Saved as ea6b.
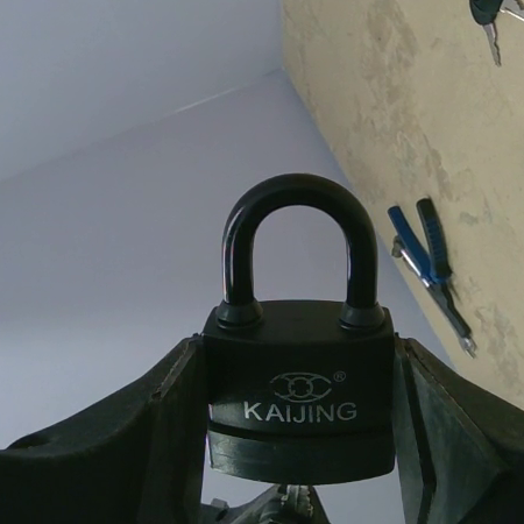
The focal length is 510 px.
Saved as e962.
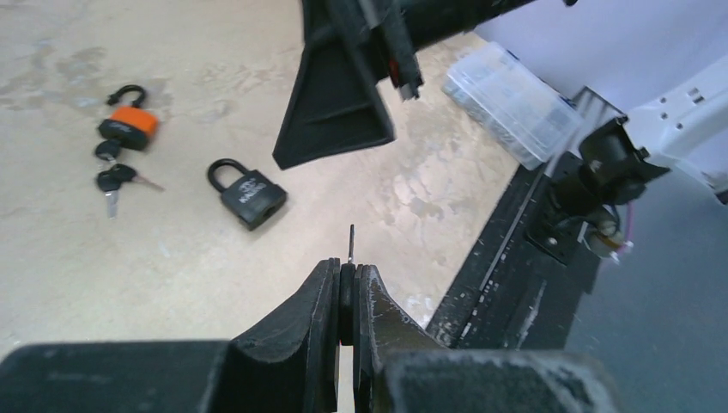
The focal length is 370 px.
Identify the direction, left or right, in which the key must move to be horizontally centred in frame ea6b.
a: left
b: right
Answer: a
